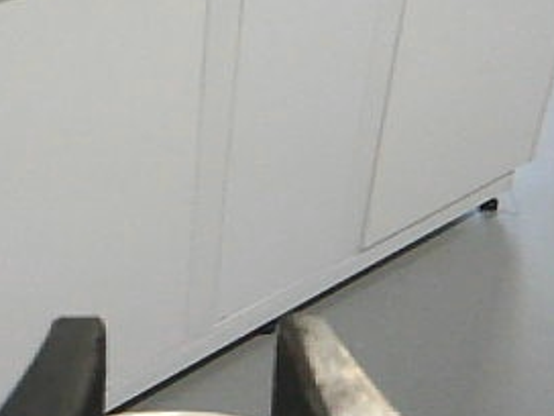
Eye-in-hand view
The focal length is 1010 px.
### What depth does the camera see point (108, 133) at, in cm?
Approximately 121.8cm.

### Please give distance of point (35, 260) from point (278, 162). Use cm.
Approximately 42.6cm.

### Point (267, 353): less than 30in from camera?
No.

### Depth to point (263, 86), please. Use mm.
Approximately 1389mm.

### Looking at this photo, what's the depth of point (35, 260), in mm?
Approximately 1230mm.

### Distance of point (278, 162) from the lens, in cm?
Approximately 150.1cm.

